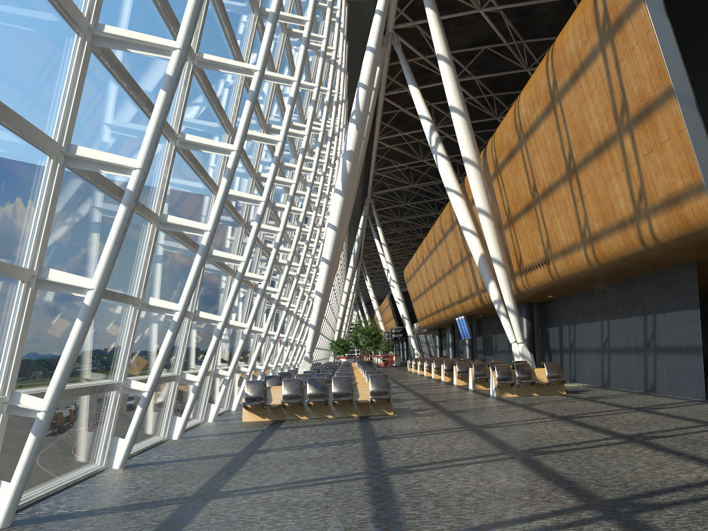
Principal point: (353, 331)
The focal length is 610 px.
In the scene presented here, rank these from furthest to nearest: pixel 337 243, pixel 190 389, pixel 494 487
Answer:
pixel 337 243, pixel 190 389, pixel 494 487

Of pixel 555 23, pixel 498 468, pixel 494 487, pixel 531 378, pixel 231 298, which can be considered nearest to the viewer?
pixel 494 487

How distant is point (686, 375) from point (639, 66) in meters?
7.09

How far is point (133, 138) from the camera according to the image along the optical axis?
22.8ft

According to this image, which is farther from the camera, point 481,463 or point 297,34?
point 297,34

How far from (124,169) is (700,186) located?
8780 mm

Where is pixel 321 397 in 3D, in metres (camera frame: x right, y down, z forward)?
(-0.69, 1.43, 13.17)

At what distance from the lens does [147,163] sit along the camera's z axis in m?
5.36

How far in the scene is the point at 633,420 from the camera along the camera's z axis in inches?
407

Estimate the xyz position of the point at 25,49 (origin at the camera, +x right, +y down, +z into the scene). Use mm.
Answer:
(-2515, -2163, 4672)

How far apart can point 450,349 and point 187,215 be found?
1345 inches

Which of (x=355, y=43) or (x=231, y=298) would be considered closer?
(x=231, y=298)

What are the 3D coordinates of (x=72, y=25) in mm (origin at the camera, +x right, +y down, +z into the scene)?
(-2418, -2630, 5232)

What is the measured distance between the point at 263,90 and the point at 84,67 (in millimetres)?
7990

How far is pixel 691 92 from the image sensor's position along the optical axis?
974cm

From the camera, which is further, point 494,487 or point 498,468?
point 498,468

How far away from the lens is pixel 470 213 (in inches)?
910

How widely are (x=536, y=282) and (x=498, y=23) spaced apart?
18.2 m

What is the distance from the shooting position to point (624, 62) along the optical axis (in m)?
10.8

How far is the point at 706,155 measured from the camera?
31.8ft

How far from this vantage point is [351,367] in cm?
2842

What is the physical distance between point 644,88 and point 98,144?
29.5 ft

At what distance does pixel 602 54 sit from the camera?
37.4 feet
